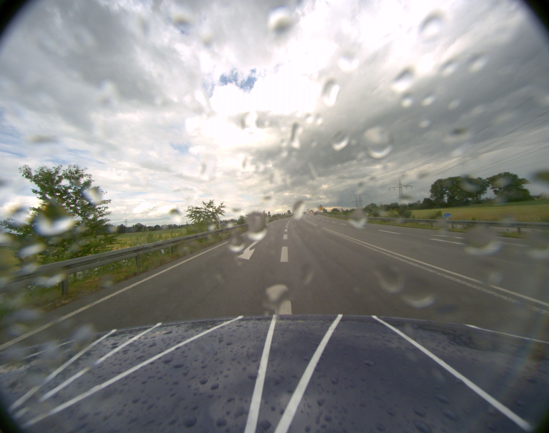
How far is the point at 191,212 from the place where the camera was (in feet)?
93.5

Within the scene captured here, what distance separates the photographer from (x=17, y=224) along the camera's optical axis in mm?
9980

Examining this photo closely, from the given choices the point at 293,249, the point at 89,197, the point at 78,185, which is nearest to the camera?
the point at 293,249

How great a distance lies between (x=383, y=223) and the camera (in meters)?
23.8

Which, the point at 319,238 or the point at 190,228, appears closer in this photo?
the point at 319,238

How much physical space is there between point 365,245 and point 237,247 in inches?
262

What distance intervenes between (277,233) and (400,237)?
30.3ft

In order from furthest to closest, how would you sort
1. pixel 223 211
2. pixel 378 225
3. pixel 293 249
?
pixel 223 211, pixel 378 225, pixel 293 249

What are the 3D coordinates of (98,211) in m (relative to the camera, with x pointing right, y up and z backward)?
(-10.60, 0.44, -11.52)

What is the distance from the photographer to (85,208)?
1016 cm

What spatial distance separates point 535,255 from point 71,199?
66.3 feet

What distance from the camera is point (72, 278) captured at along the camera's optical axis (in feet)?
13.6

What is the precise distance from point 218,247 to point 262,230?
10933mm

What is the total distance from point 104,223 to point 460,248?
1721 cm

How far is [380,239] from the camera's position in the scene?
36.7 ft

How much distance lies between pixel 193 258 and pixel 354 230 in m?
14.2

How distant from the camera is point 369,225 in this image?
23.3 m

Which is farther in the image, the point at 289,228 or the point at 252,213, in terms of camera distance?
the point at 252,213

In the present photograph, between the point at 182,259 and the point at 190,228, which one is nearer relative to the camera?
the point at 182,259

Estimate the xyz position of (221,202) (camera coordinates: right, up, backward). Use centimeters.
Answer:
(-848, 254, -3011)

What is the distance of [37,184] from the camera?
924cm

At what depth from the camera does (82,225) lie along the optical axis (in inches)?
481

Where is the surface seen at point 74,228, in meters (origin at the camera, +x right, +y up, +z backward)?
(-10.58, -0.51, -10.13)
